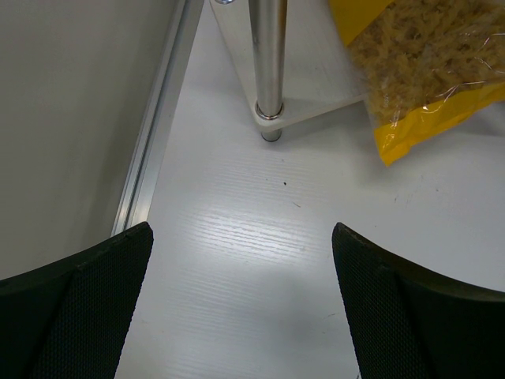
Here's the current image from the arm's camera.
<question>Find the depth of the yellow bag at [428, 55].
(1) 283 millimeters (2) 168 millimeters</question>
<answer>(1)</answer>
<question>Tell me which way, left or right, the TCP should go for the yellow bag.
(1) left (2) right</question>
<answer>(2)</answer>
